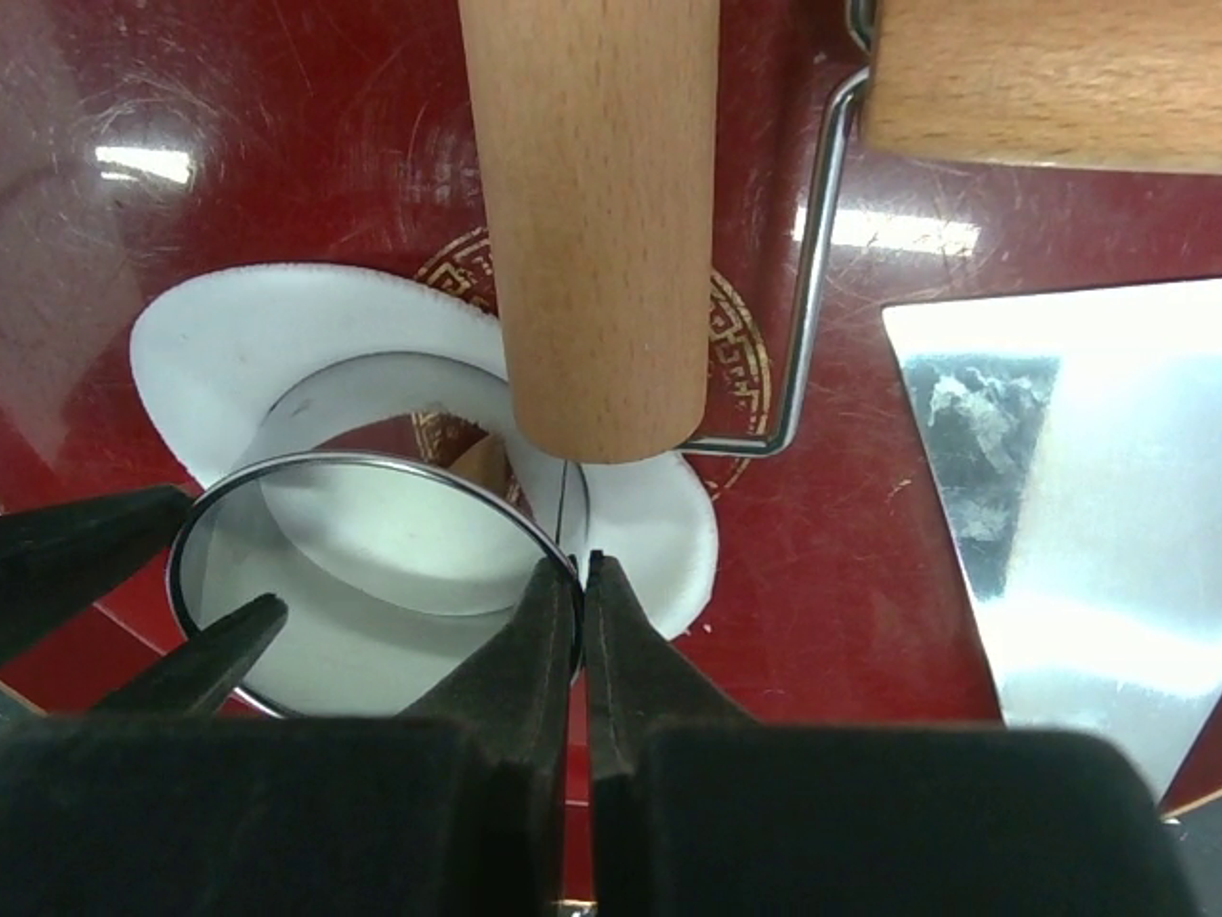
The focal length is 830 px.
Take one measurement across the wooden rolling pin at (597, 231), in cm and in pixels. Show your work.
Physical size ≈ 2.8 cm
Opposite edges: (491, 231), (711, 231)
Size in pixels = 711 - 491 = 220 px
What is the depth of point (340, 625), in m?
0.17
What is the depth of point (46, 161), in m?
0.13
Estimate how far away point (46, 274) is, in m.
0.15
